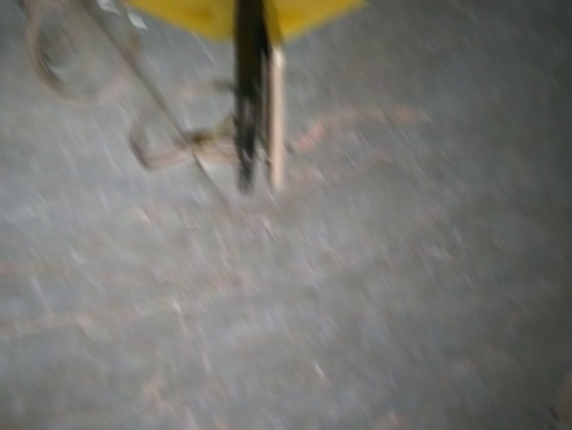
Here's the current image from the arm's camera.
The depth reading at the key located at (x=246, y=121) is seven centimetres.
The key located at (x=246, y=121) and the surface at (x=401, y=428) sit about forty-eight centimetres from each other.
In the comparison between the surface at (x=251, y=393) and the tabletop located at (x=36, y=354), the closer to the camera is the tabletop located at (x=36, y=354).
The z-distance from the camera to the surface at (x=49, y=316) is twenty-eight centimetres.
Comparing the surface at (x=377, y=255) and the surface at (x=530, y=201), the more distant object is the surface at (x=530, y=201).
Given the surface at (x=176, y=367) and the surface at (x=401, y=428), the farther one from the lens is the surface at (x=401, y=428).
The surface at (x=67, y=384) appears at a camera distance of thirty centimetres.
